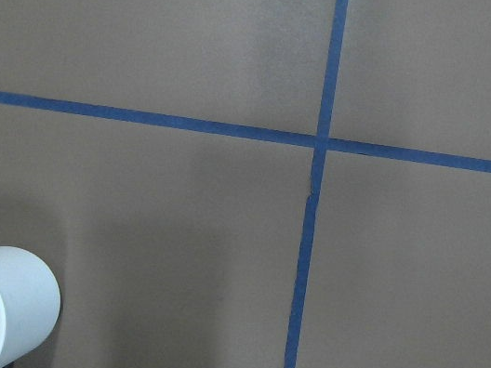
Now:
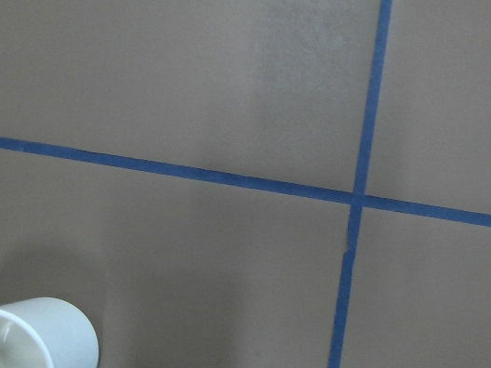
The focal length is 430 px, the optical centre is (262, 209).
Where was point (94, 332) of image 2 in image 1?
[55, 281]
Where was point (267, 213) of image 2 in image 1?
[229, 157]
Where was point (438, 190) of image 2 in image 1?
[403, 132]
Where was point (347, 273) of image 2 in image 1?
[310, 217]
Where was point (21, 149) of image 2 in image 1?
out of view
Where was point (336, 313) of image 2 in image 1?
[299, 257]
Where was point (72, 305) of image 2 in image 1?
[33, 253]
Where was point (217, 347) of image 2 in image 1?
[180, 292]
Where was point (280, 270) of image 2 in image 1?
[243, 215]
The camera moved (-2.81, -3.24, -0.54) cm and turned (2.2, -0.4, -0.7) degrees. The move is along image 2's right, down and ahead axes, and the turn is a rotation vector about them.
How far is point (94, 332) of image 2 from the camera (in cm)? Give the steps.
Same point in image 1: (55, 281)
Lens distortion: small
With the camera's turn undone = (55, 281) rotated by (-2.2, 0.4, 0.7) degrees = (56, 295)
Disparity in x = 56 − 94 = -38 px
Pixels from centre = 56 − 262 = -206 px
Depth = (focal length × move right − pixels from centre × move ahead) / disparity = (430 × (-2.81) − (-206) × (-0.54)) / (-38) = (-1208.3 − 111.24) / (-38) = -1319.54 / (-38) = 34.7 cm
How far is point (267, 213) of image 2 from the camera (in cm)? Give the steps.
Same point in image 1: (229, 157)
Lens distortion: small
With the camera's turn undone = (229, 157) rotated by (-2.2, 0.4, 0.7) degrees = (233, 173)
Disparity in y = 173 − 213 = -40 px
Pixels from centre = 173 − 209 = -36 px
Depth = (focal length × move down − pixels from centre × move ahead) / disparity = (430 × (-3.24) − (-36) × (-0.54)) / (-40) = (-1393.2 − 19.44) / (-40) = -1412.64 / (-40) = 35.3 cm
